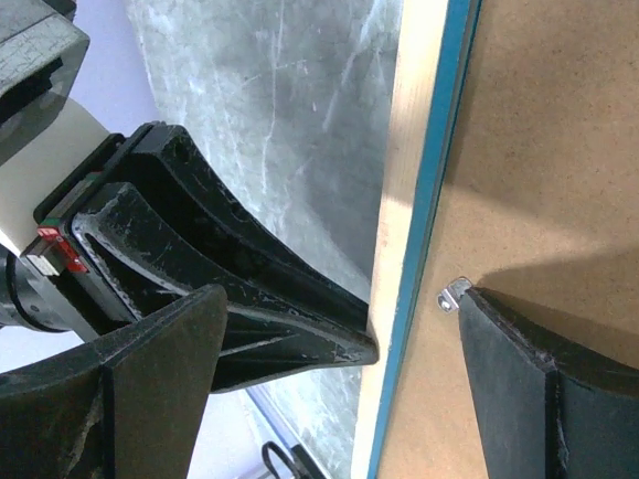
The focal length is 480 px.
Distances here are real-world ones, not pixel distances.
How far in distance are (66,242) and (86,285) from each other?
2.2 centimetres

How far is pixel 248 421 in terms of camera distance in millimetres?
738

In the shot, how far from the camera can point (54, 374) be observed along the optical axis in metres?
0.081

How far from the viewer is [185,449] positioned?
11.8cm

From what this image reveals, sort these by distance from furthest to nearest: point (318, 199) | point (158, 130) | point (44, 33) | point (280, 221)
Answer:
1. point (280, 221)
2. point (318, 199)
3. point (158, 130)
4. point (44, 33)

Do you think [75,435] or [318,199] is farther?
[318,199]

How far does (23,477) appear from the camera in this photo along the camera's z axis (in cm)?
6.5

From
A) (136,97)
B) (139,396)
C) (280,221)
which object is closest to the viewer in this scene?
(139,396)

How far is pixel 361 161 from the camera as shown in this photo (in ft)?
0.636

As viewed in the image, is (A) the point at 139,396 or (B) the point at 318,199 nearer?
(A) the point at 139,396

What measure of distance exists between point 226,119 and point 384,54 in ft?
0.582

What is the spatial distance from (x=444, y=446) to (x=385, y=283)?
83 mm

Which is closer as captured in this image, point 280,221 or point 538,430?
point 538,430

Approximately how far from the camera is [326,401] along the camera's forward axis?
14.59 inches

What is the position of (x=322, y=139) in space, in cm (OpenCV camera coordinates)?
(0.2, -4.5, 21.4)

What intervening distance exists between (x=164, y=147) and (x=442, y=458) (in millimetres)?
175

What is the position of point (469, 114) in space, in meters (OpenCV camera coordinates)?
(0.039, -0.032, 0.120)

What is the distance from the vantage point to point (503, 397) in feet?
0.329

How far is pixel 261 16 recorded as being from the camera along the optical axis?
21.9 centimetres

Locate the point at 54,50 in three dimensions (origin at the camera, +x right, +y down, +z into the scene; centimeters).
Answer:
(-6.9, -5.0, 13.1)

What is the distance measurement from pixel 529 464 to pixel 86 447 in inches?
2.96

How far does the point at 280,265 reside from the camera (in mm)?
198

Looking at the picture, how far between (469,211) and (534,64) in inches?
1.82
